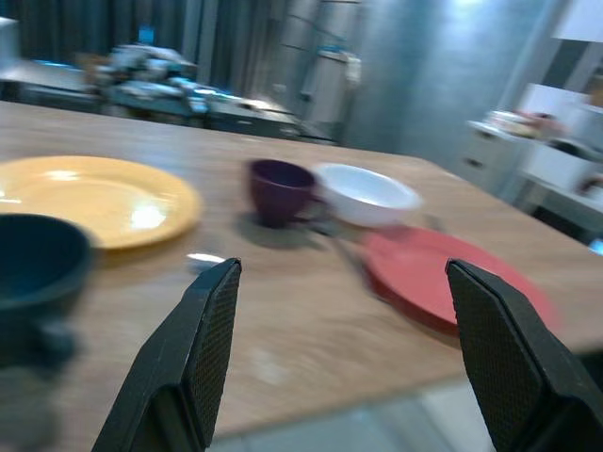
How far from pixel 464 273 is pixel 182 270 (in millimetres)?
274

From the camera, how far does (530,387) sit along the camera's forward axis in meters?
0.066

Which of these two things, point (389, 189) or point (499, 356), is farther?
point (389, 189)

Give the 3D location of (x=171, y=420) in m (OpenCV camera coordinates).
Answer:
(-0.022, 0.034, 0.065)

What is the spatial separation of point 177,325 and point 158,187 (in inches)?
15.46

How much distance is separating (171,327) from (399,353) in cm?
27.8

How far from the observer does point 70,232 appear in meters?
0.240

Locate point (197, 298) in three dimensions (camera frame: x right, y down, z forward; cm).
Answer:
(-2.3, 1.7, 8.3)

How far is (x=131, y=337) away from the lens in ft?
0.830

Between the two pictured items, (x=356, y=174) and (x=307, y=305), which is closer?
(x=307, y=305)

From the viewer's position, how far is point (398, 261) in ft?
1.403

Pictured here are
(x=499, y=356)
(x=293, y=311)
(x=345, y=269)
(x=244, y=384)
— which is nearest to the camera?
(x=499, y=356)

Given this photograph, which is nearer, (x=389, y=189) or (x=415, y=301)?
(x=415, y=301)

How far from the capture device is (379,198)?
0.587 metres

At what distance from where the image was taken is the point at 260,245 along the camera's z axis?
404 millimetres

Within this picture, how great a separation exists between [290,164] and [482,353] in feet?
1.386

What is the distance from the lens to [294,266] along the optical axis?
0.386m

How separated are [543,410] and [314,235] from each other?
387mm

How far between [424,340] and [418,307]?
0.033m

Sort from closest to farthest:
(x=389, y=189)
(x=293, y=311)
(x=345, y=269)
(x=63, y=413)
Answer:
(x=63, y=413)
(x=293, y=311)
(x=345, y=269)
(x=389, y=189)

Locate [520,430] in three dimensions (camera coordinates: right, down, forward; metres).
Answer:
(0.040, 0.038, 0.070)

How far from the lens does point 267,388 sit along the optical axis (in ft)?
0.839

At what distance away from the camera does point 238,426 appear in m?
0.227
